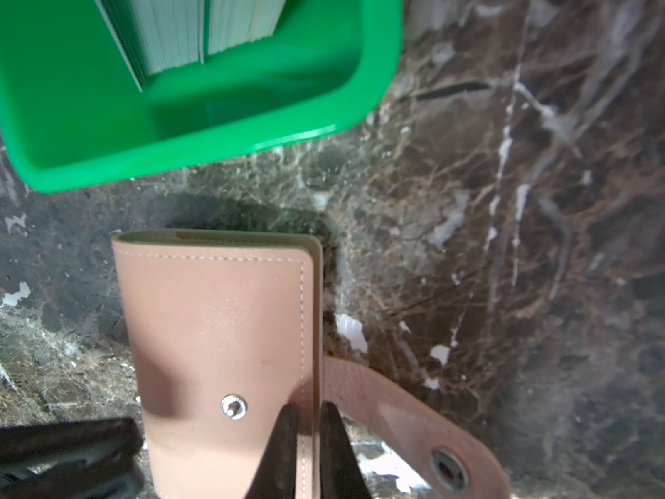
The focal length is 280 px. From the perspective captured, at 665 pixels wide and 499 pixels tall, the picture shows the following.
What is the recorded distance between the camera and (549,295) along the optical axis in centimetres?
8.1

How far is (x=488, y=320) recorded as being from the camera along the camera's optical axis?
0.086 metres

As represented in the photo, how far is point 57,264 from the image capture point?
0.419ft

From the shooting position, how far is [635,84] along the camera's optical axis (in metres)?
0.069

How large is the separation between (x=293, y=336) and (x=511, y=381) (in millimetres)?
66

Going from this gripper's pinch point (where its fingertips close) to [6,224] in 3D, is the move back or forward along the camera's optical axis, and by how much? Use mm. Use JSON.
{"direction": "forward", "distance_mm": 40}

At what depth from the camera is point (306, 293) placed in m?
0.082

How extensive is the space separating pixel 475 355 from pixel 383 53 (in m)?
0.081

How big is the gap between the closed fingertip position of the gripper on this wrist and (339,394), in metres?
0.015

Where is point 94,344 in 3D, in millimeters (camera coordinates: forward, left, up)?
(132, 124, -46)

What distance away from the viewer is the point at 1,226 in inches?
5.26

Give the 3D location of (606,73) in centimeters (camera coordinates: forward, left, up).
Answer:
(7.0, -6.0, 3.6)

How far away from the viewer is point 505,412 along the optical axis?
90mm

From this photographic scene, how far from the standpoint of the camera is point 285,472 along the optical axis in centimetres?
6.2

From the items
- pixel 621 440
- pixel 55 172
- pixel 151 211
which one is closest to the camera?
pixel 55 172

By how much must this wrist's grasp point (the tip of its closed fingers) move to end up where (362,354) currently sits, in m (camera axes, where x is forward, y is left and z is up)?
(0.005, -0.020, 0.019)

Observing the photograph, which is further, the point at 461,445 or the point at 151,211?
the point at 151,211

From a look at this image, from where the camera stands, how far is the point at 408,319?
0.091 meters

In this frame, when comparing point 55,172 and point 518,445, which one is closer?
point 55,172

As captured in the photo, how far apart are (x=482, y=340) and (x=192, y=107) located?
116mm

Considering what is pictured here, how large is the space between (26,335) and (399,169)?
0.222 metres

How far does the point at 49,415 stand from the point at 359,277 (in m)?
0.222

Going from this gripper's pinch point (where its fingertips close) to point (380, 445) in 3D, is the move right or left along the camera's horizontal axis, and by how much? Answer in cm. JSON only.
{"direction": "right", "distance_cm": 2.8}

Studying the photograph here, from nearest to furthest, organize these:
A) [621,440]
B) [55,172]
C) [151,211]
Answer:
[55,172]
[621,440]
[151,211]

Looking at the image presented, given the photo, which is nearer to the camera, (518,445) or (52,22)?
(52,22)

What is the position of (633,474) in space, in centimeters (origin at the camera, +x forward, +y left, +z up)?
(8.5, -8.4, -5.9)
